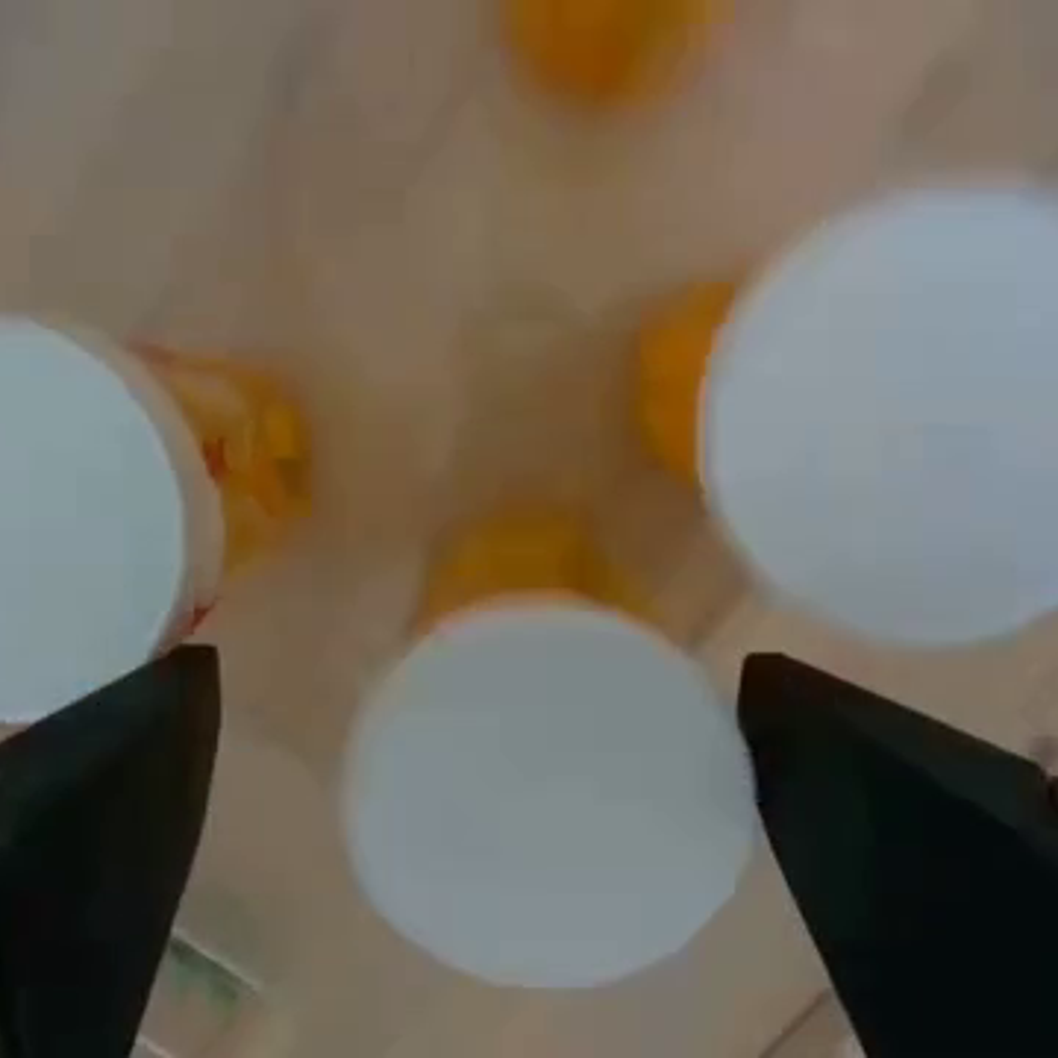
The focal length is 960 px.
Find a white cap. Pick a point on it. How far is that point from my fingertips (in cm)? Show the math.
Where the fingertips would meet: at (501, 704), depth ≈ 11.0 cm
White cap: at (950, 407), depth ≈ 8.4 cm
Ahead = object depth - fingertip depth = 8.4 - 11.0 = -2.6 cm
Right of the fingertips ≈ 3.8 cm
Down from the fingertips ≈ -3.1 cm
Distance = sqrt(ahead^2 + right^2 + down^2) = sqrt((-2.6)^2 + 3.8^2 + (-3.1)^2) = 5.6 cm
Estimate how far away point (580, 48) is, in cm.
14.7
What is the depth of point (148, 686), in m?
0.092
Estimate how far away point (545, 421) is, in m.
0.159
